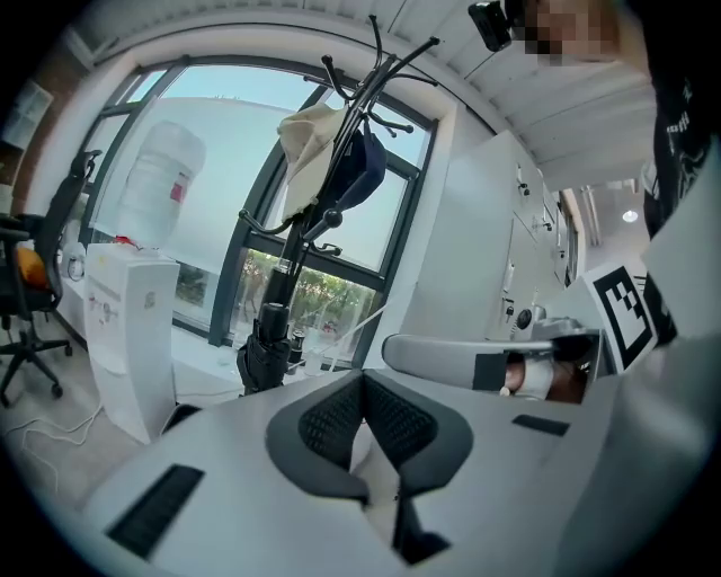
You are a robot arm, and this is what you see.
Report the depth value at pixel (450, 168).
About 80.7 cm
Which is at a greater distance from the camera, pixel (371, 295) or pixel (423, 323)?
Pixel (371, 295)
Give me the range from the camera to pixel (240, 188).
About 77.1 cm
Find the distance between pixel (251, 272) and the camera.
About 86.7 cm
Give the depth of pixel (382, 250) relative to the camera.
About 107.6 cm
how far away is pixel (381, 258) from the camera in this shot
About 107.7 cm
